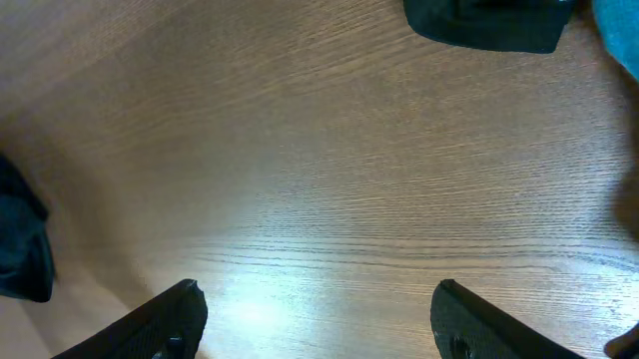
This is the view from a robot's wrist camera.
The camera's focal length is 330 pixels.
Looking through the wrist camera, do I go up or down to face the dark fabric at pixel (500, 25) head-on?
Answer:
up
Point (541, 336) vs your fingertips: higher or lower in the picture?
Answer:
lower
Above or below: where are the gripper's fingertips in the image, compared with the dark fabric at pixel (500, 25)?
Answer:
below
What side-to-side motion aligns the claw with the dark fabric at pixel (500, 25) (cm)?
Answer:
right by 10.6 cm
